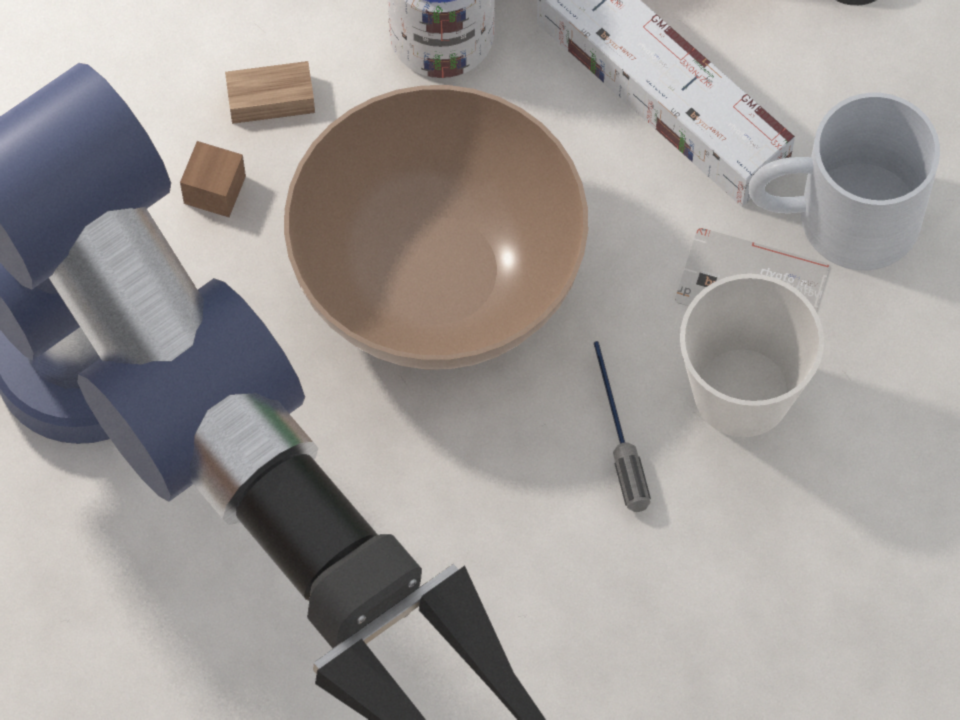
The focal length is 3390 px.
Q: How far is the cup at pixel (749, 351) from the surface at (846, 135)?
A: 0.5 feet
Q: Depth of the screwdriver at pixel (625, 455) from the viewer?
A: 6.7 feet
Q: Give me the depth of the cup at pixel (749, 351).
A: 6.8 feet
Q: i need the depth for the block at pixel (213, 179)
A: 6.9 feet
